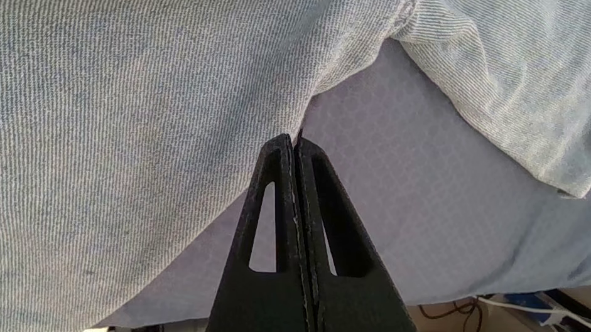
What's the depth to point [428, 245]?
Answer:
Approximately 274 mm
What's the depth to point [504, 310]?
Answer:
Approximately 1331 mm
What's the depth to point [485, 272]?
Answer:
Approximately 331 mm
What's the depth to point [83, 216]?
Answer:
Approximately 153 mm
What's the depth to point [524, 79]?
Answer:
Approximately 239 mm
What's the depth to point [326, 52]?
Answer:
Approximately 156 mm
